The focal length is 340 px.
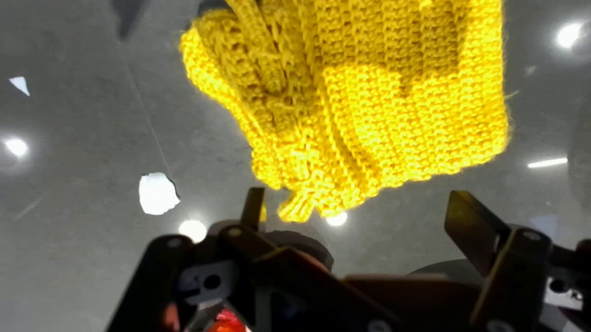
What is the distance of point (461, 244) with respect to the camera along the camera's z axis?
0.149 metres

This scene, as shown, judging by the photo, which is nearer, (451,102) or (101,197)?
(451,102)

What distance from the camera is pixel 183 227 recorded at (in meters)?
0.316

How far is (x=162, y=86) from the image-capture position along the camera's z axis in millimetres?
259

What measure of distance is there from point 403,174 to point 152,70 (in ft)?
0.677

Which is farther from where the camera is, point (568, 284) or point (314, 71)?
point (314, 71)

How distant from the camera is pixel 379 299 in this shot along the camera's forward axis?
8.6cm

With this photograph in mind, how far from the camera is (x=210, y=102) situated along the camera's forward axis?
0.265 meters

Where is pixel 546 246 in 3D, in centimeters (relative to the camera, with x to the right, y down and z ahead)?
(8.1, 2.6, 11.0)

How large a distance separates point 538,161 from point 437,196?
0.302 ft

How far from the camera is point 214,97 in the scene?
24.3cm

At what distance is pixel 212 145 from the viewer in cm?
28.1

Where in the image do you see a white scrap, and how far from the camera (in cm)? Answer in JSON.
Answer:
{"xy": [158, 193], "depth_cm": 30.0}

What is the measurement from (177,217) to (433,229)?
243mm

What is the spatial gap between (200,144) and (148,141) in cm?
4.2

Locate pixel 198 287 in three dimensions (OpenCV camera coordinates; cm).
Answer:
(-3.2, 4.0, 11.1)

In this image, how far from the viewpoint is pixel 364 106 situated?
24.5 cm

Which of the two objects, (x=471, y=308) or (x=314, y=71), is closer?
(x=471, y=308)
